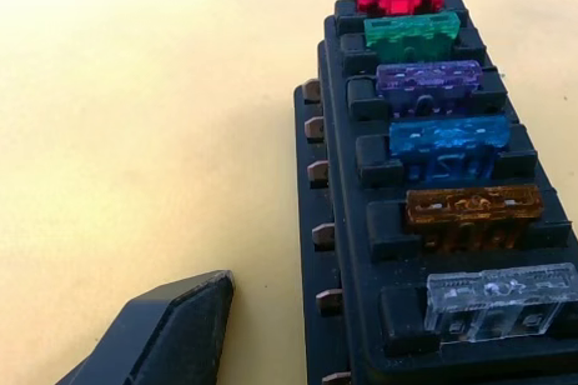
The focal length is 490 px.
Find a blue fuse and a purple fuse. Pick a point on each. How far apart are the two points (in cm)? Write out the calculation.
Blue fuse: at (436, 148), depth ≈ 8.5 cm
Purple fuse: at (425, 88), depth ≈ 9.7 cm
Difference in the image plane ≈ 1.4 cm
Depth difference = 9.7 - 8.5 = 1.2 cm
Distance = √(difference in the image plane² + depth difference²) = √(1.4² + 1.2²) = 1.8 cm
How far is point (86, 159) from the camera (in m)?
0.13
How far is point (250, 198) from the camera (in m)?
0.12
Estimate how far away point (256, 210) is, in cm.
11.9
